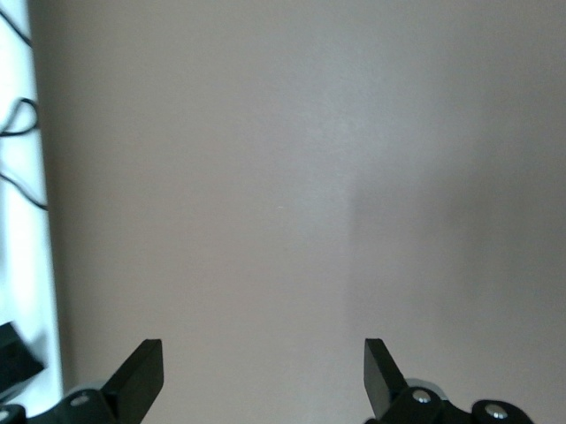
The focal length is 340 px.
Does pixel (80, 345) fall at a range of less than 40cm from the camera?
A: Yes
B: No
B
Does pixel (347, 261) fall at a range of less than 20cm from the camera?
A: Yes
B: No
B
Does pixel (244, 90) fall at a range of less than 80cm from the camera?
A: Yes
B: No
A
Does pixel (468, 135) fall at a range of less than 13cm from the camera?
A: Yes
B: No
B
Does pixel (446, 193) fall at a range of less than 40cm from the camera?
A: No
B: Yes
B
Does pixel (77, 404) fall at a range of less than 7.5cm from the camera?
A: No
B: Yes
A
